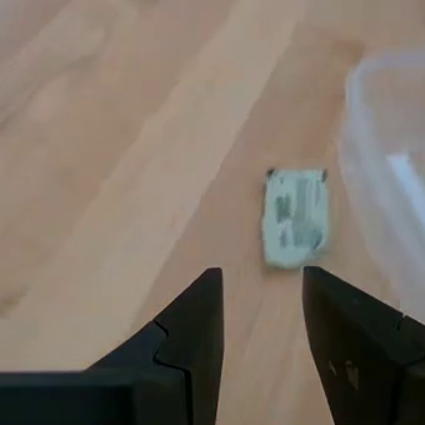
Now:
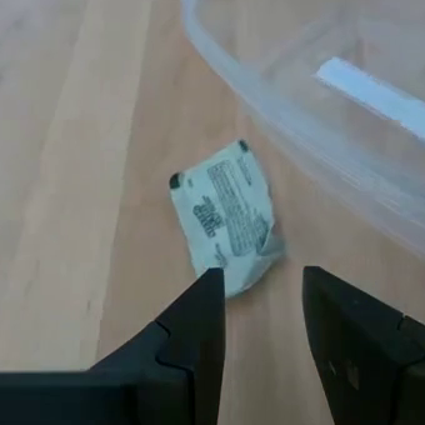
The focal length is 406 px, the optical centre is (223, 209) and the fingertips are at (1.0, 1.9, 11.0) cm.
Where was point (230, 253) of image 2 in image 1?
[291, 241]
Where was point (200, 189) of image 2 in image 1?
[287, 188]
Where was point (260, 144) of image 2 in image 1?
[334, 180]
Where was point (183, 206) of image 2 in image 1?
[271, 192]
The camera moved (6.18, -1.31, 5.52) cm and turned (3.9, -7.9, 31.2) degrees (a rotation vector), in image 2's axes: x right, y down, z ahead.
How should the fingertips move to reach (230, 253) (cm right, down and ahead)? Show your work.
In image 1: (291, 241)
Lens distortion: small
Corrected for the turn = (291, 241) rotated by (-3.9, 7.9, -31.2) degrees = (363, 212)
Shift in x = 363 − 230 = 133 px
Pixels from centre = 363 − 223 = 140 px
Depth = (focal length × move right − pixels from centre × move ahead) / shift = (406 × 6.18 − 140 × 5.52) / 133 = (2509.08 − 772.8) / 133 = 1736.28 / 133 = 13.1 cm
Right of the camera = (x − centre x) × depth / focal length = (230 − 223) × 13.1 / 406 = 0.2 cm
Down from the camera = (y − centre y) × depth / focal length = (253 − 209) × 13.1 / 406 = 1.4 cm
From the fingertips = (right, down, depth) − fingertips = (0.2, 1.4, 13.1) − (1.0, 1.9, 11.0) = (-0.8, -0.5, 2.1) cm
Is that point where the fingertips would close? no
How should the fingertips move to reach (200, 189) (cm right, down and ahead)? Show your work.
In image 1: (287, 188)
Lens distortion: small
Corrected for the turn = (287, 188) rotated by (-3.9, 7.9, -31.2) degrees = (329, 168)
Shift in x = 329 − 200 = 129 px
Pixels from centre = 329 − 223 = 106 px
Depth = (focal length × move right − pixels from centre × move ahead) / shift = (406 × 6.18 − 106 × 5.52) / 129 = (2509.08 − 585.12) / 129 = 1923.96 / 129 = 14.9 cm
Right of the camera = (x − centre x) × depth / focal length = (200 − 223) × 14.9 / 406 = -0.8 cm
Down from the camera = (y − centre y) × depth / focal length = (189 − 209) × 14.9 / 406 = -0.7 cm
From the fingertips = (right, down, depth) − fingertips = (-0.8, -0.7, 14.9) − (1.0, 1.9, 11.0) = (-1.8, -2.6, 3.9) cm
Is that point where the fingertips would close? no
